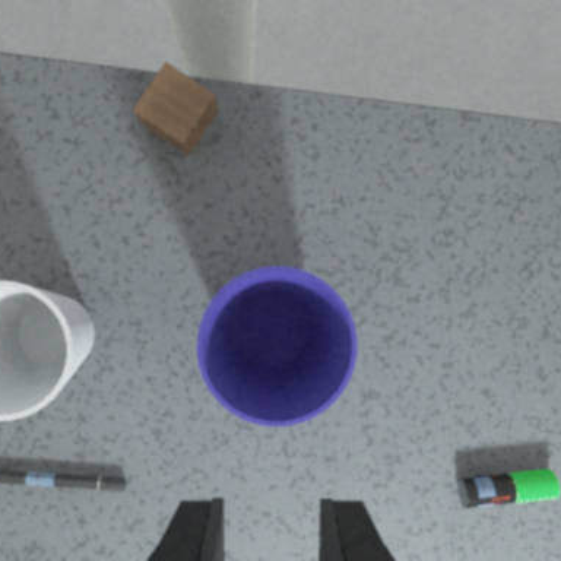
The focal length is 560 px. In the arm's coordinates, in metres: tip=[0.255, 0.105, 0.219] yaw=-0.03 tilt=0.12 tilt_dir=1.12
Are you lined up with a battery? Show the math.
Battery: at (507, 488)
Spot straight below the gripper: (252, 330)
Error right in the picture ≈ 0.188 m
Error up in the picture ≈ -0.114 m
Picture right, in the arm's axes = (cos(yaw), sin(yaw)) = (cos(-0.03), sin(-0.03)) = (1.000, -0.030)
Picture up, in the arm's axes = (-sin(yaw), cos(yaw)) = (0.030, 1.000)
Move = error right * picture right + error up * picture up = 0.188 * (1.000, -0.030) + (-0.114) * (0.030, 1.000) = (0.185, -0.120) m
New position = tip + move = (0.255, 0.105) + (0.185, -0.120) = (0.440, -0.015) m
Length of the move = sqrt(0.185^2 + (-0.120)^2) = 0.221 m
Lined up (within 0.02 m)? 0.221 >= 0.02, so no
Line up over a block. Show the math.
Block: at (177, 108)
Spot straight below the gripper: (252, 330)
Error right in the picture ≈ -0.050 m
Error up in the picture ≈ 0.152 m
Picture right, in the arm's axes = (cos(yaw), sin(yaw)) = (cos(-0.03), sin(-0.03)) = (1.000, -0.030)
Picture up, in the arm's axes = (-sin(yaw), cos(yaw)) = (0.030, 1.000)
Move = error right * picture right + error up * picture up = -0.050 * (1.000, -0.030) + 0.152 * (0.030, 1.000) = (-0.045, 0.153) m
New position = tip + move = (0.255, 0.105) + (-0.045, 0.153) = (0.210, 0.258) m
Length of the move = sqrt((-0.045)^2 + 0.153^2) = 0.159 m
Lined up already (within 0.02 m)? 0.159 >= 0.02, so no
